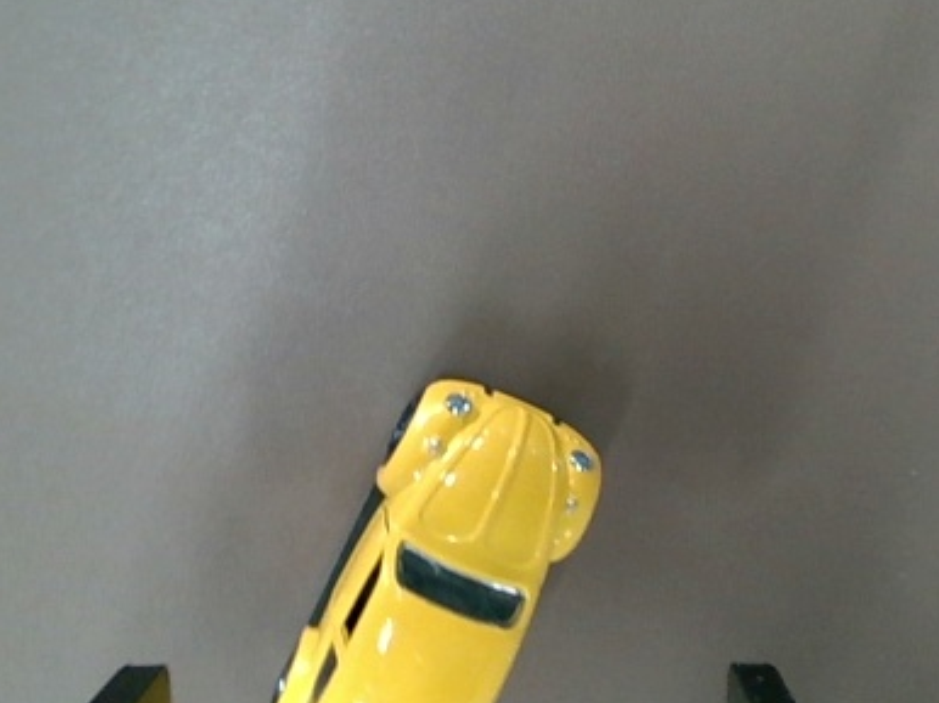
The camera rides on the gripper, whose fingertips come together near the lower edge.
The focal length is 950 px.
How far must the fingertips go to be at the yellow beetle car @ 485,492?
Roughly 48 millimetres.
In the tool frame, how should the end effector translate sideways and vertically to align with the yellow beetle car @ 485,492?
Right 5 millimetres, up 23 millimetres.
